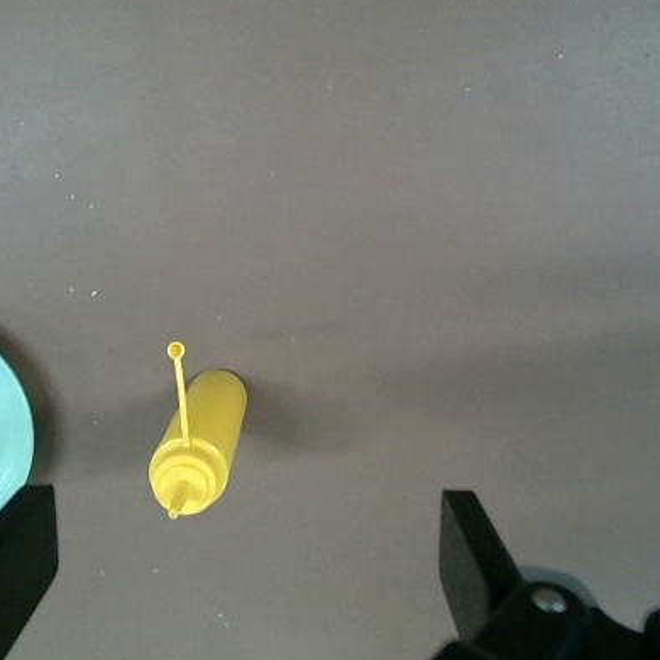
Q1. Distance, please: fingertips to the yellow squeeze bottle located at [198, 442].
A1. roughly 234 millimeters

